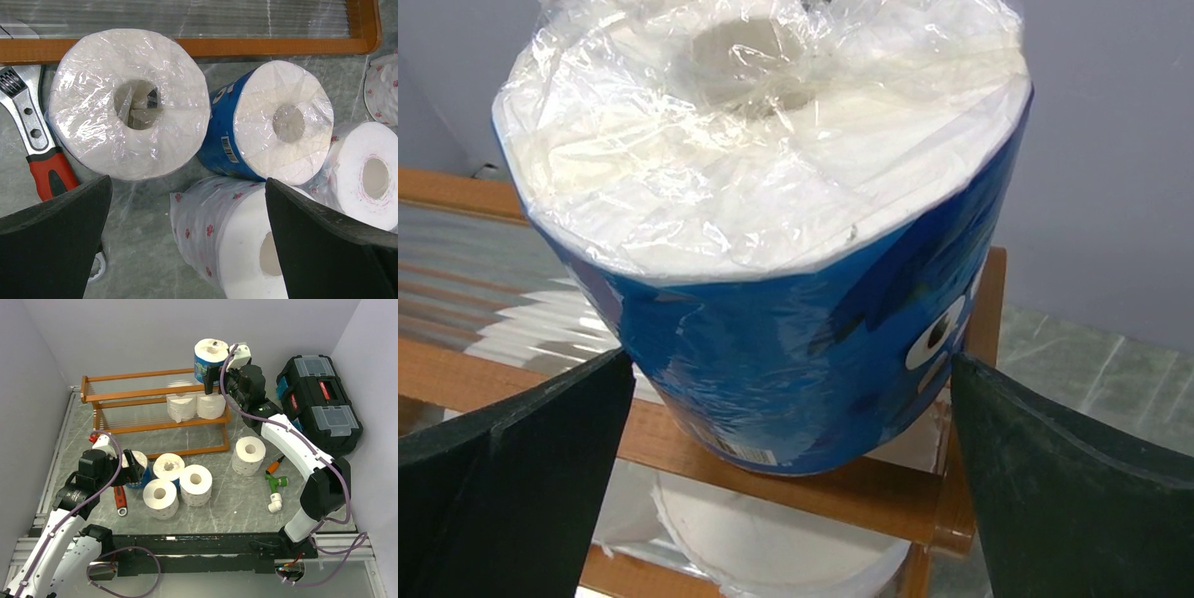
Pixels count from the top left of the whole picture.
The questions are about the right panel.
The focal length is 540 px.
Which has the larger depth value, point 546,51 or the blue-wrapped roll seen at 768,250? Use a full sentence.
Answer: Of the two, point 546,51 and the blue-wrapped roll seen at 768,250, the farther is point 546,51.
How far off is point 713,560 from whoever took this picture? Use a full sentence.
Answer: The estimated depth of point 713,560 from the camera is 18.9 cm.
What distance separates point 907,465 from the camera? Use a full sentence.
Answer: The estimated depth of point 907,465 from the camera is 16.1 cm.
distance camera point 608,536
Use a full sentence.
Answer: The camera is separated from point 608,536 by 26.6 cm.
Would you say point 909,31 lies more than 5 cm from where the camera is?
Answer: yes
